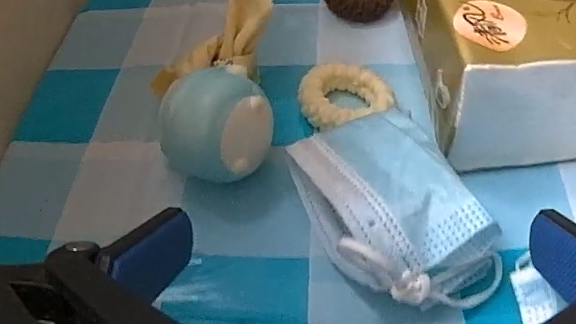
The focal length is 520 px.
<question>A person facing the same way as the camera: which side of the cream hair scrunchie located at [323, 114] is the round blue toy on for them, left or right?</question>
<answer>Left.</answer>
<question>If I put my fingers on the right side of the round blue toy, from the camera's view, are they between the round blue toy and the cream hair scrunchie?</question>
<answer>Yes.</answer>
